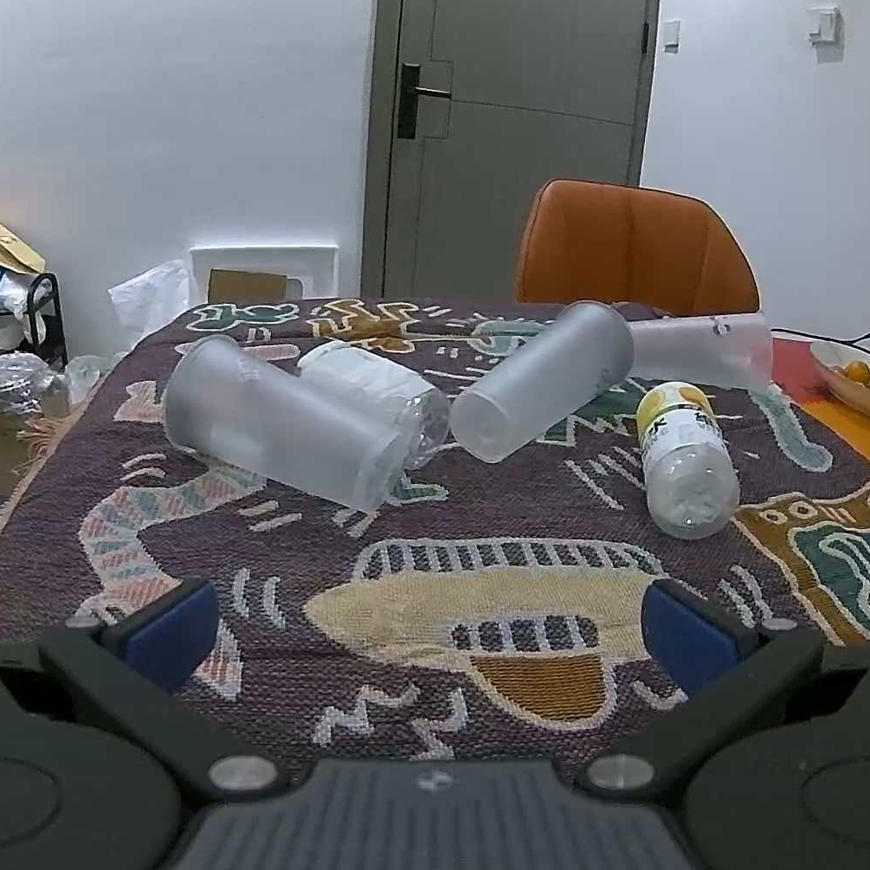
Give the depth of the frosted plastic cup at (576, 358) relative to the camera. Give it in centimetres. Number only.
49.9
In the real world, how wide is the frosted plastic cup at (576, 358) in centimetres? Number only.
6.5
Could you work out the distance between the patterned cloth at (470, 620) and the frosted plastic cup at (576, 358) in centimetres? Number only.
25.6
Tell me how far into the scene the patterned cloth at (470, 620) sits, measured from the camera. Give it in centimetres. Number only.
31.7
